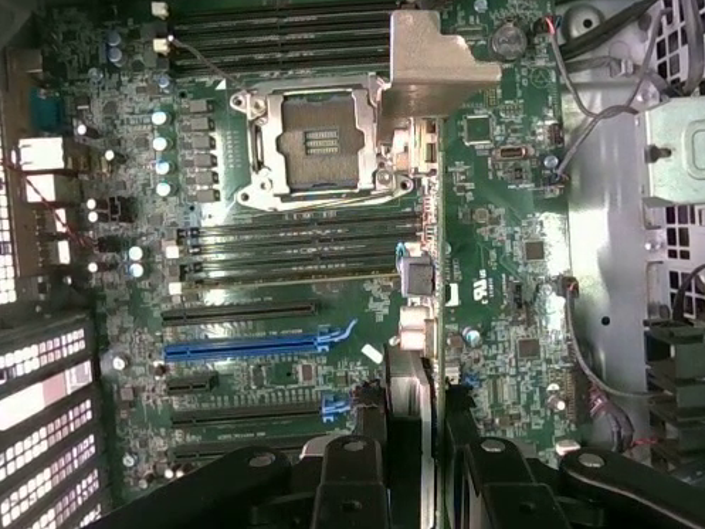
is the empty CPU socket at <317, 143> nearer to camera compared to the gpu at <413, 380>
no

